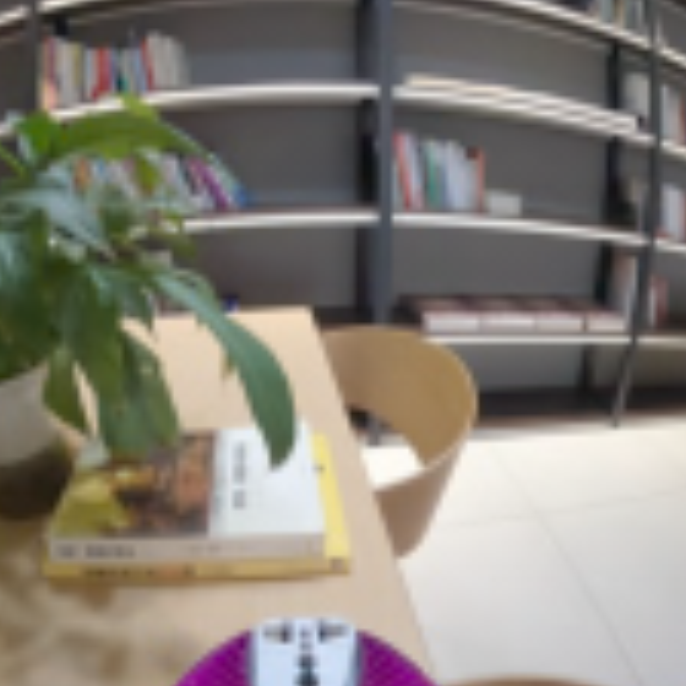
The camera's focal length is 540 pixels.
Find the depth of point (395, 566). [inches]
14.2 in
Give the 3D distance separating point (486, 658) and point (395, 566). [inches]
36.9 in
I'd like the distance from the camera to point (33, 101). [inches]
52.3 in
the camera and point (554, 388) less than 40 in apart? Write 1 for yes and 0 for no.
0
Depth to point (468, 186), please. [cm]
179.7 cm
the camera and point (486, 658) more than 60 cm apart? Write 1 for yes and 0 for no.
1
